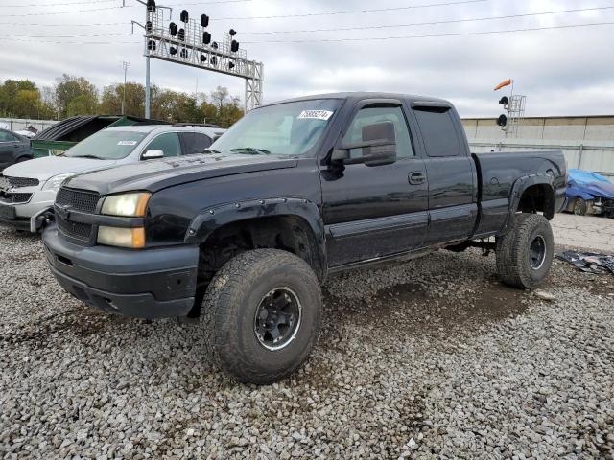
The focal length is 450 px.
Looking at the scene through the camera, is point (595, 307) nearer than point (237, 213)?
No

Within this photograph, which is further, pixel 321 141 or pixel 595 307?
pixel 595 307

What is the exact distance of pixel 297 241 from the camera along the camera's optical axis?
10.1ft

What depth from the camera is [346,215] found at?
3.16m

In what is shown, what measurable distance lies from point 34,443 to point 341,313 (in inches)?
97.7

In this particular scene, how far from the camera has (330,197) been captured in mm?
3049

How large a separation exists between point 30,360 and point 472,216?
375cm

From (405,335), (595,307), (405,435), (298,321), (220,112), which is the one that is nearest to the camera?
(405,435)

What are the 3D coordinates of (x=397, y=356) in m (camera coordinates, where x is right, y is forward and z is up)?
(0.66, 3.23, -0.92)

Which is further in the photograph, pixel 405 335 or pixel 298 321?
pixel 405 335

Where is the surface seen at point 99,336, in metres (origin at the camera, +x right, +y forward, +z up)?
(-1.58, 3.39, -0.81)

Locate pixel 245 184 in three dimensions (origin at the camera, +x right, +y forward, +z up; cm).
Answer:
(-37, 268, 27)

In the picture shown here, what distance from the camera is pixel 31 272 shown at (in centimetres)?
499

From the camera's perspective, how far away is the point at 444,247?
177 inches

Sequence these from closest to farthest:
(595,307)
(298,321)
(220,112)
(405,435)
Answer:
(405,435) < (298,321) < (595,307) < (220,112)

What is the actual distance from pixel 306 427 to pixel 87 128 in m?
10.7

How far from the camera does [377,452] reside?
2223mm

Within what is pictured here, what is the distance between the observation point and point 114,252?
7.98 feet

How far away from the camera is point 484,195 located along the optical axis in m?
4.28

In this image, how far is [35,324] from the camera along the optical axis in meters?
3.60

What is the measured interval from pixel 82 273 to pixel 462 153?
3349 mm

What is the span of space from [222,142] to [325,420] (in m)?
2.48

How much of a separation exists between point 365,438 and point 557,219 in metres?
11.3
